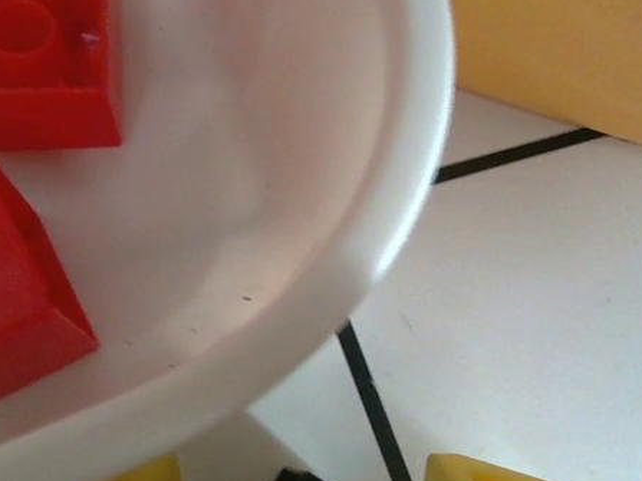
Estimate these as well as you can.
(1) Given pixel (490,173) and pixel (331,461), return the one closer to the camera.
Solution: pixel (331,461)
(2) Given pixel (0,56) and pixel (549,351), return the one closer to the camera.
Solution: pixel (0,56)
(3) Given pixel (296,221) and pixel (578,283), return the one closer to the camera.
Solution: pixel (296,221)
(4) How much distance lies between pixel (578,283) and pixel (331,461), point to point? (in millimeters)
Solution: 68
(5) What's the distance to pixel (514,320) from the camera position? (in millimeters)
Solution: 123
